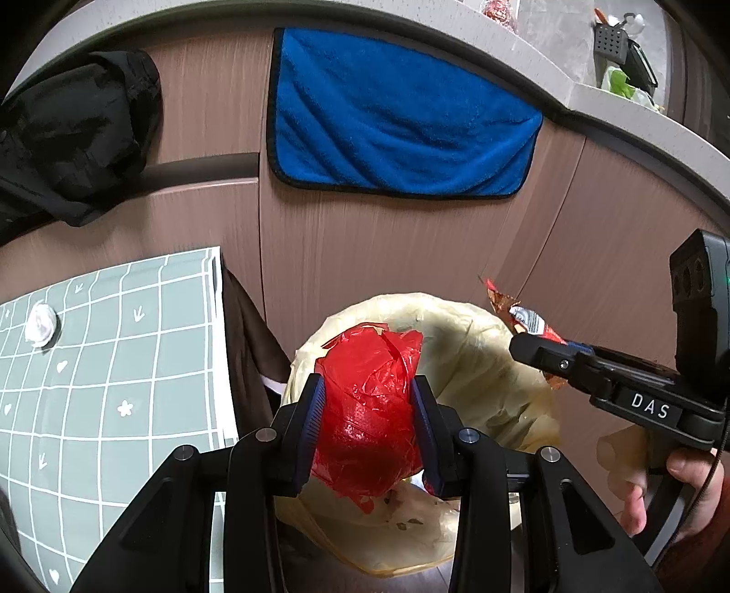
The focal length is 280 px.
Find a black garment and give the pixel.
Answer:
(78,132)

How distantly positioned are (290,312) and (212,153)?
225 millimetres

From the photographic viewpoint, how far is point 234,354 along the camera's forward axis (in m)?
0.22

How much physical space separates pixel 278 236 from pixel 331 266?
79 millimetres

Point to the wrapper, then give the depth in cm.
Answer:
(529, 319), 15.7 cm

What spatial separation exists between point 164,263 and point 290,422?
246 millimetres

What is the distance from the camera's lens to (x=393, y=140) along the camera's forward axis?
0.25 m

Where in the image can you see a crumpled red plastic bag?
(372, 411)

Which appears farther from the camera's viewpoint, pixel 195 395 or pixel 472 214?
pixel 472 214

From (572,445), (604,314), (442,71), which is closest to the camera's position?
(442,71)

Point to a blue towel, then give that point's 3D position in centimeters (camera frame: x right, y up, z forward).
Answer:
[397, 123], at (3.2, 18.6, 23.8)

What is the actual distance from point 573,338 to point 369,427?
1.338 ft

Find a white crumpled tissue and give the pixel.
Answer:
(41, 324)

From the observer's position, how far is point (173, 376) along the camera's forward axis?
17.2cm

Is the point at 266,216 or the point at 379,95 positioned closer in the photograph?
the point at 379,95

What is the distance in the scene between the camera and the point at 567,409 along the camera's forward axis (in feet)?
1.17

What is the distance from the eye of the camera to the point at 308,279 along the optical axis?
342mm

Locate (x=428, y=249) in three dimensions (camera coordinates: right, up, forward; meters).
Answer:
(0.087, 0.082, 0.379)

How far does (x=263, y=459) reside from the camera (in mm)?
66

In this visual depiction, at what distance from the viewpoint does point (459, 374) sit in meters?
0.29

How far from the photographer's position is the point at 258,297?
13.13 inches

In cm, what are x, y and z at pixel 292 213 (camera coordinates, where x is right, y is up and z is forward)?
(-7.7, 10.0, 27.8)

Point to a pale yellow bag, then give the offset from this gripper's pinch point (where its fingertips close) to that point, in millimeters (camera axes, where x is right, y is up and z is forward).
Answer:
(484, 338), offset (123, 4, 141)
